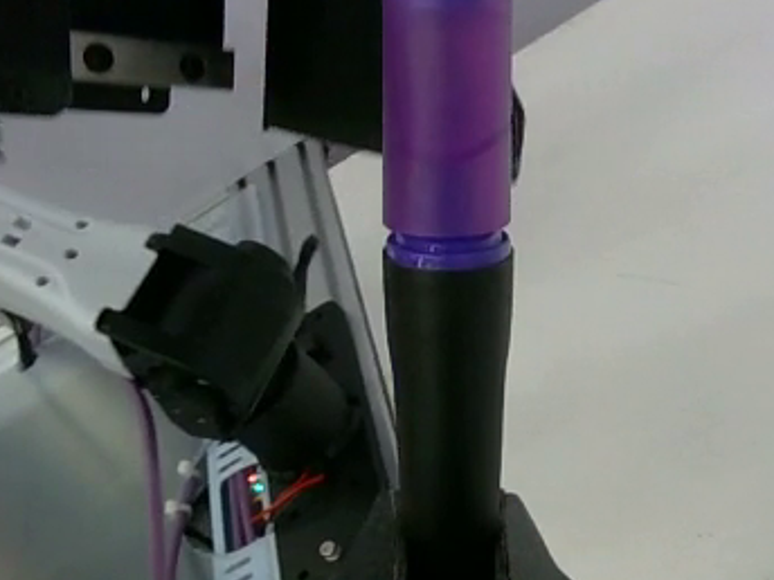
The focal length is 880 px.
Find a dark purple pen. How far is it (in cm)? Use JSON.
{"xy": [444, 1], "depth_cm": 9.3}
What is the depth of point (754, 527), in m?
0.38
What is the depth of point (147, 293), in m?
0.41
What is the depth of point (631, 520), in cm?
40.6
